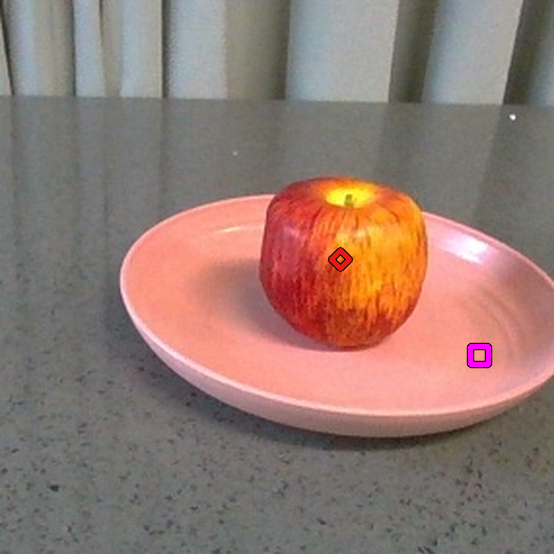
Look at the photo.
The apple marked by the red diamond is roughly 6.5 centimeters across.
